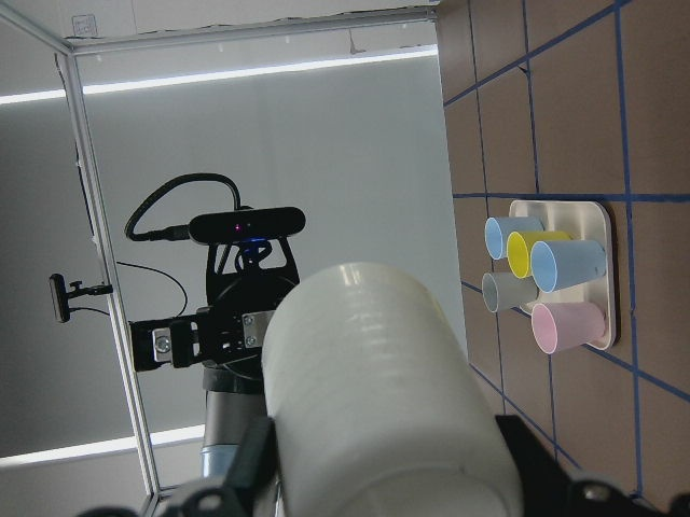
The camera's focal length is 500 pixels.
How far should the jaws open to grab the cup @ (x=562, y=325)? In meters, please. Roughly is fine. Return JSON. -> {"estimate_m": 0.07}
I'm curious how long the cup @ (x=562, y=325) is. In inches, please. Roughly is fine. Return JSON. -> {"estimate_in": 4}
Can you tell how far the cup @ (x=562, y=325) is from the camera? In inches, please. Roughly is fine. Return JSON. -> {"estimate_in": 28}
